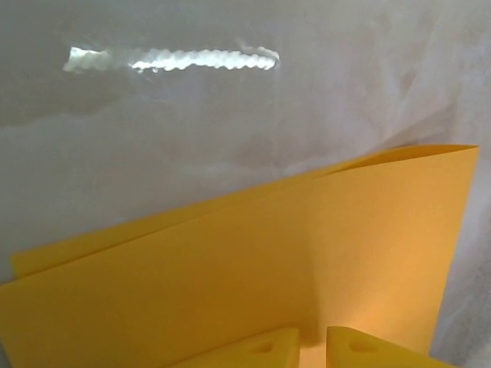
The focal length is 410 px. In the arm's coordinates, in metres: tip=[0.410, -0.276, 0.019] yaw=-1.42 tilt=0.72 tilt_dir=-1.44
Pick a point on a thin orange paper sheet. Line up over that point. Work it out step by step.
Thin orange paper sheet: pixel (346, 244)
Where the gripper would land: (307, 341)
Gap right in the picture ≈ 0.012 m
Gap up in the picture ≈ 0.023 m
Picture right, in the arm's axes = (cos(yaw), sin(yaw)) = (cos(-1.42), sin(-1.42)) = (0.150, -0.989)
Picture up, in the arm's axes = (-sin(yaw), cos(yaw)) = (0.989, 0.150)
Move = gap right × picture right + gap up × picture up = 0.012 × (0.150, -0.989) + 0.023 × (0.989, 0.150) = (0.025, -0.008) m
New position = tip + move = (0.410, -0.276) + (0.025, -0.008) = (0.435, -0.284) m
Length of the move = √(0.025² + (-0.008)²) = 0.026 m
Lined up already (within 0.02 m)? 0.026 ≥ 0.02, so no
